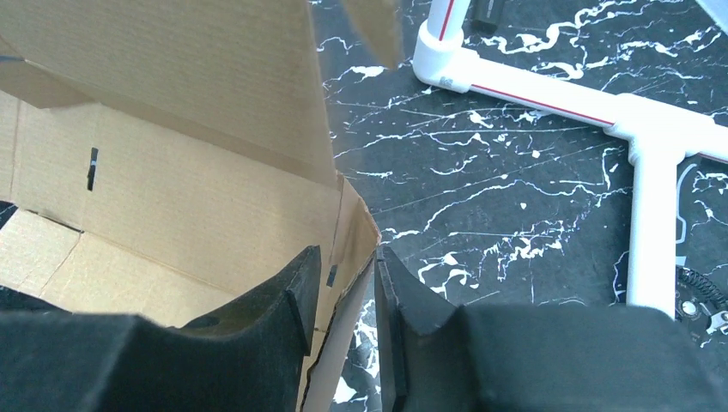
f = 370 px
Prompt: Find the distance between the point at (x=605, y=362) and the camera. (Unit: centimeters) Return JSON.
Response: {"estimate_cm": 3}

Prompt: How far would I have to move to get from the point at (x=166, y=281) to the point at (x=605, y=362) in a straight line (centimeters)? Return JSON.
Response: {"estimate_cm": 27}

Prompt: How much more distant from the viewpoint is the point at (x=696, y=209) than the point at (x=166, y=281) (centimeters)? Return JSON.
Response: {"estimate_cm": 4}

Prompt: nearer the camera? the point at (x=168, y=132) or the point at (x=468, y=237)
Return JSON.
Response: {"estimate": "point at (x=168, y=132)"}

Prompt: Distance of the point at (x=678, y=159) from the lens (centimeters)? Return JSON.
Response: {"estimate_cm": 28}

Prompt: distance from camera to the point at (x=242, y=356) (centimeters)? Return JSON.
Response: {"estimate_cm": 5}

